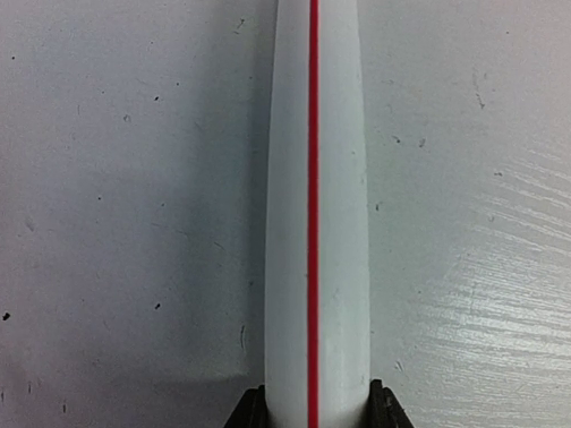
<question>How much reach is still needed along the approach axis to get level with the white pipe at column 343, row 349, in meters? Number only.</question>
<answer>0.007</answer>
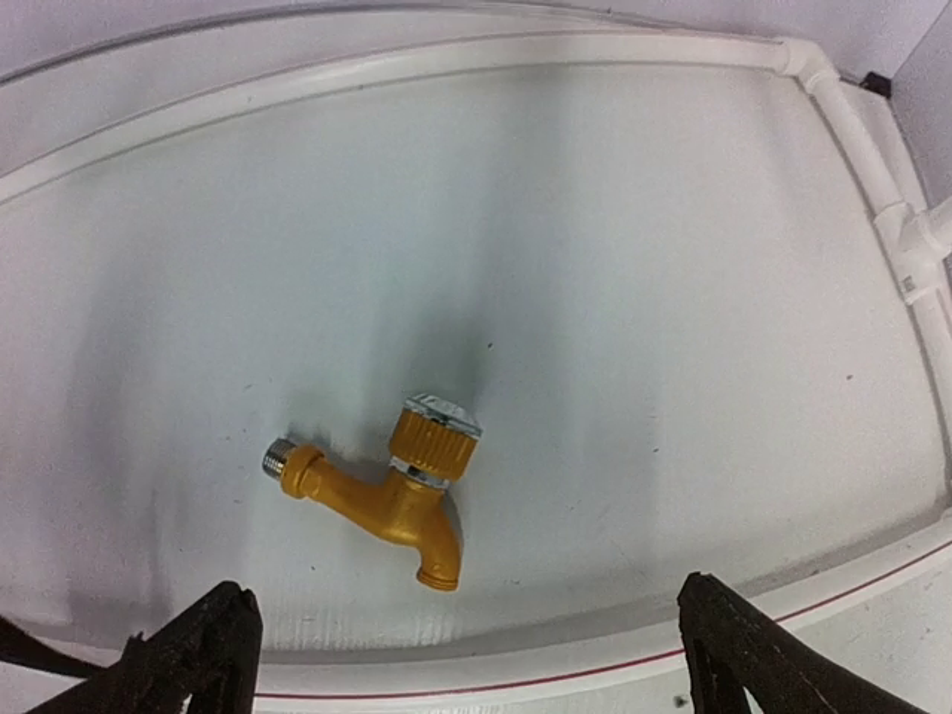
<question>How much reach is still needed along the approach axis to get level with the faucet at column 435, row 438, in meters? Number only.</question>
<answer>0.122</answer>
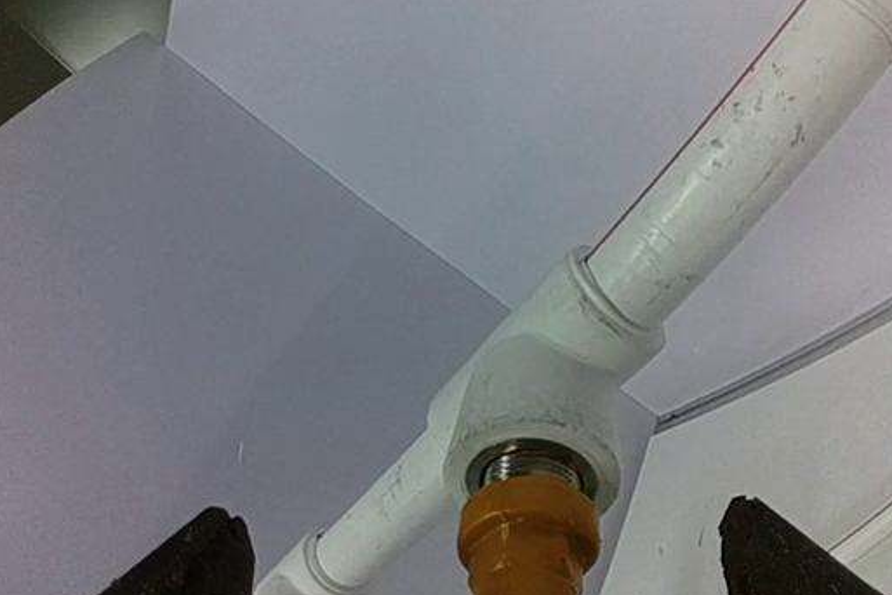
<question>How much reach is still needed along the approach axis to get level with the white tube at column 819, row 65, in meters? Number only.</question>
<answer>0.048</answer>
